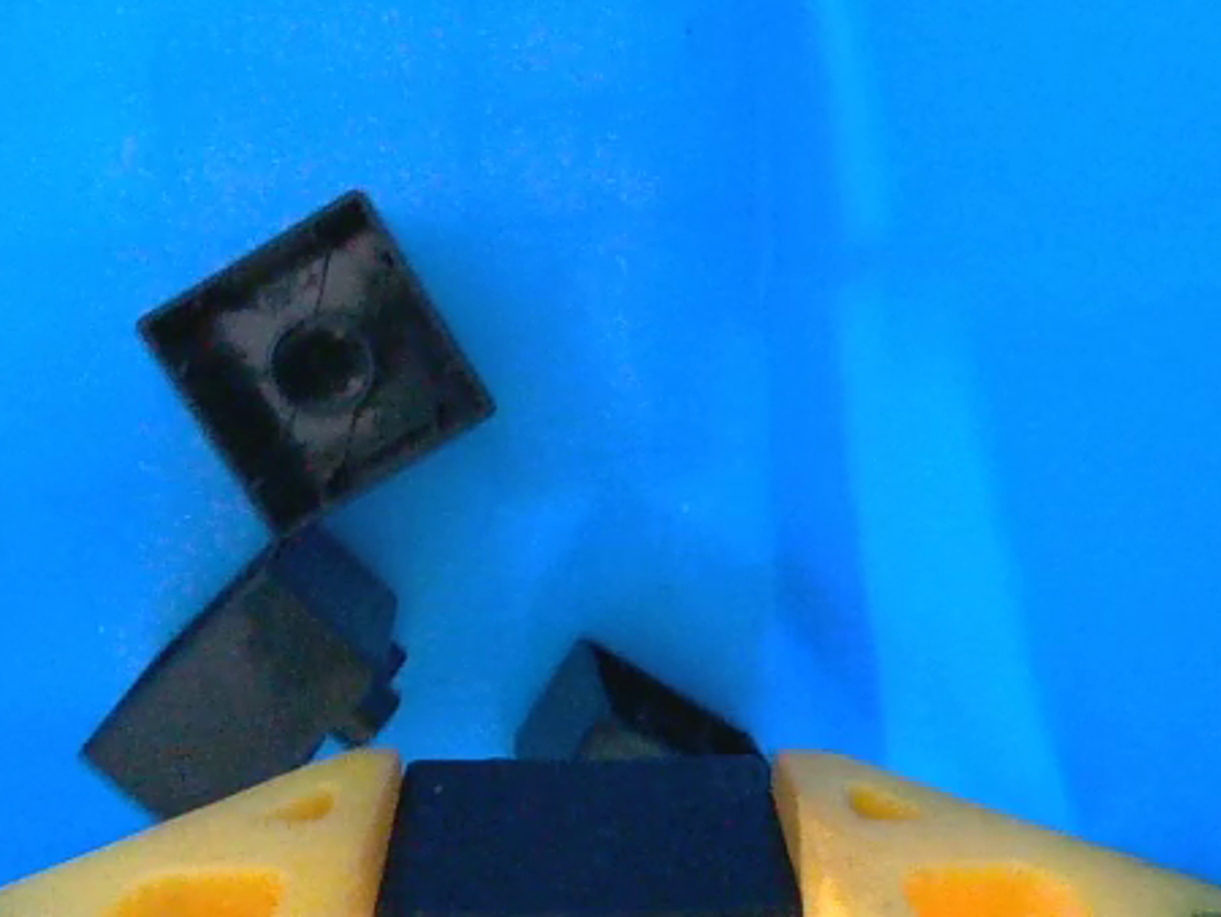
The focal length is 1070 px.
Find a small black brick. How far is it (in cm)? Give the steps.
Position in the image: (590, 855)
Opposite edges: (378, 906), (801, 906)
Span in pixels = 801 - 378 = 423 px
Actual span ≈ 3.0 cm
Depth = focal length * actual span / span in pixels = 1070 * 3.0 / 423 = 7.6 cm
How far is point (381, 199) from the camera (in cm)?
15.0
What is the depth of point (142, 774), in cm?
12.5
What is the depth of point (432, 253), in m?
0.151
